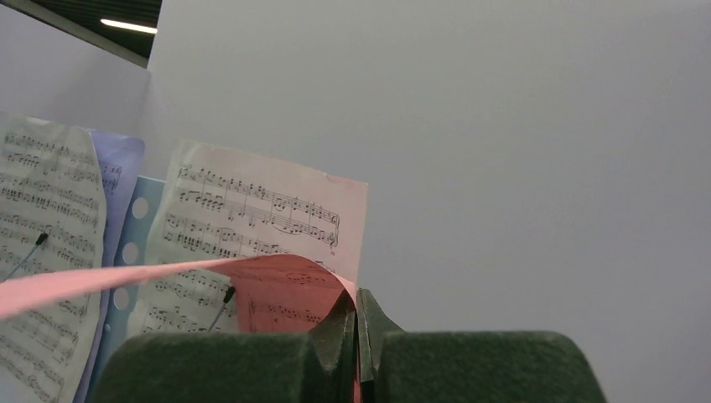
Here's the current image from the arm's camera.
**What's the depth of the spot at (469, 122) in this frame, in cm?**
Maybe 56.5 cm.

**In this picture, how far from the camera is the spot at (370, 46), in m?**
I'd say 0.641 m.

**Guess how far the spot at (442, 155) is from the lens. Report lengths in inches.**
Around 23.1 in.

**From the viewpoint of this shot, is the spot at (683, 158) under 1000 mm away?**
yes

